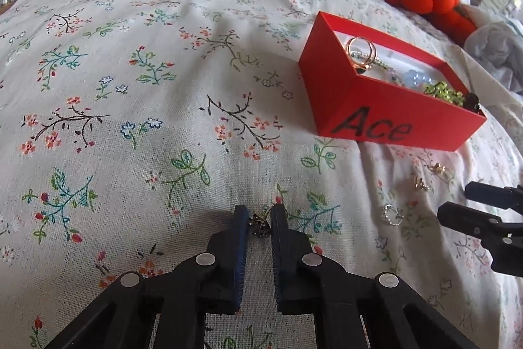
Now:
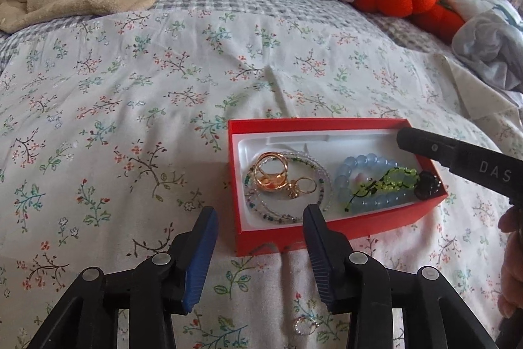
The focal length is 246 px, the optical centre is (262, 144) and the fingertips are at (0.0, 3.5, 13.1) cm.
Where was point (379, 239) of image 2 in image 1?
[433, 154]
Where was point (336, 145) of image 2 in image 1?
[398, 62]
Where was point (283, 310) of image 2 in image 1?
[369, 196]
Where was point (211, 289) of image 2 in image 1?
[297, 162]
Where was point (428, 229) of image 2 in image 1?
[466, 160]
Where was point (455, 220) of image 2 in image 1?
[481, 165]
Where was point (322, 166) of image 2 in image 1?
[393, 69]
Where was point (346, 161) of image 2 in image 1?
[409, 72]
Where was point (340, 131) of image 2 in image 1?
[400, 53]
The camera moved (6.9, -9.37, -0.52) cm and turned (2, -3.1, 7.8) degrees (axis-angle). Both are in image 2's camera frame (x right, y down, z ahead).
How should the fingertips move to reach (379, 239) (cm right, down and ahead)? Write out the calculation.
In image 1: (433, 154)
Lens distortion: too large to triangulate
Depth by eye ≈ 19.1 cm
Right of the camera ≈ 10.5 cm
Down from the camera ≈ 8.5 cm
Offset = (right, down, depth) - fingertips = (10.5, 8.5, 19.1) - (0.0, 3.5, 13.1) = (10.5, 5.0, 6.0) cm
Between the fingers? no
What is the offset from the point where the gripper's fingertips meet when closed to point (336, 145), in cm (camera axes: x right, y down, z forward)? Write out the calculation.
In image 1: (398, 62)
Lens distortion: too large to triangulate
Depth by eye ≈ 21.1 cm
Right of the camera ≈ 6.6 cm
Down from the camera ≈ 0.0 cm
Offset = (right, down, depth) - fingertips = (6.6, 0.0, 21.1) - (0.0, 3.5, 13.1) = (6.6, -3.5, 8.0) cm
Between the fingers? no
